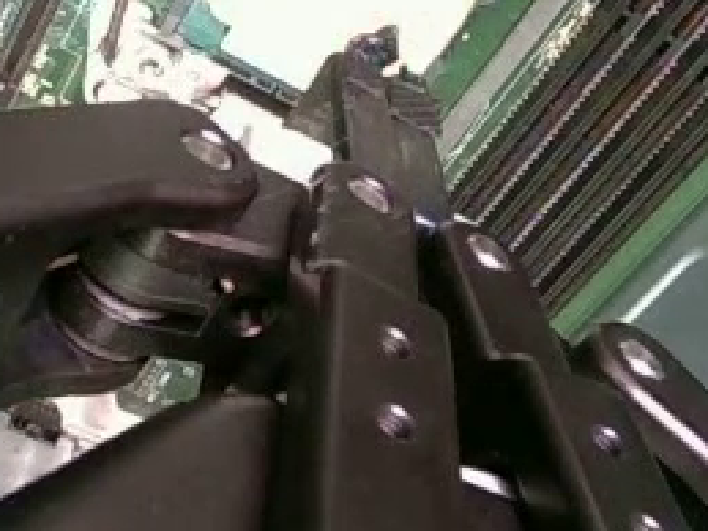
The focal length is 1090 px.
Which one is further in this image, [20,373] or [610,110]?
[610,110]

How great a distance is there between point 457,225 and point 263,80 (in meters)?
0.083

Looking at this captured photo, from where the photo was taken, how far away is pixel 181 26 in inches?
7.82

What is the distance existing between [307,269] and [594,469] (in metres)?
0.033

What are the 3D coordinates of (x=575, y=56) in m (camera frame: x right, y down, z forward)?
(0.041, -0.040, 0.204)

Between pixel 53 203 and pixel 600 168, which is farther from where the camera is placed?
pixel 600 168

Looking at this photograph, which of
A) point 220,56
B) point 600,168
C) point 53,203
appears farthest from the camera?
point 600,168

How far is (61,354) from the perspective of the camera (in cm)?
11.0

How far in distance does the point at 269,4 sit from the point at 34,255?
108mm

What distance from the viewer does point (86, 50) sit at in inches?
8.08

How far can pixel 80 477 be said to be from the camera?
7.5cm

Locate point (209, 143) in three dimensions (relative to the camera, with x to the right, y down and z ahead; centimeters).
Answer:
(-1.6, -1.3, 11.6)

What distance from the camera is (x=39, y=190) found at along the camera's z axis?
0.307 ft

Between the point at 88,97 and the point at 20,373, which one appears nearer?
the point at 20,373

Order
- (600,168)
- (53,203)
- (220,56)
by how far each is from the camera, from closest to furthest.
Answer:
(53,203) < (220,56) < (600,168)

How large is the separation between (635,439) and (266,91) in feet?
0.403

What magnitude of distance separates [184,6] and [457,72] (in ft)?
0.177

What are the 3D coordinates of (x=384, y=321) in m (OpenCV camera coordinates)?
(0.003, 0.005, 0.099)

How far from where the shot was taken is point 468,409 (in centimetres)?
11.4

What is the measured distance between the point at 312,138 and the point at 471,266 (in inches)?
1.73

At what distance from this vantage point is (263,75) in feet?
0.668

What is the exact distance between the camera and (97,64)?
20.6cm

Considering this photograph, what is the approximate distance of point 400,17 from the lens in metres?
0.195
